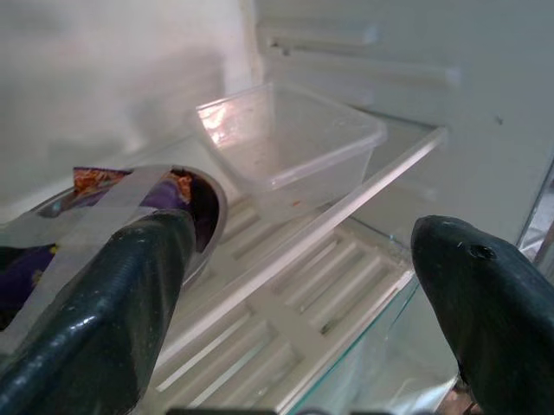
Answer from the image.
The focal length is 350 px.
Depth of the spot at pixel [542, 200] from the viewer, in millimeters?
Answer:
308
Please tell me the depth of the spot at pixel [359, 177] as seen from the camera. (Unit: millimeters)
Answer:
244
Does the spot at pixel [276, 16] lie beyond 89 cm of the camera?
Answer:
No
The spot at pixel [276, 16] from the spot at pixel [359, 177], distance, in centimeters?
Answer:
27.2
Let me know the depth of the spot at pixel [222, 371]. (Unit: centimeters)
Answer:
33.1
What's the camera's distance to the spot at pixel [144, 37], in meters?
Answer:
0.354
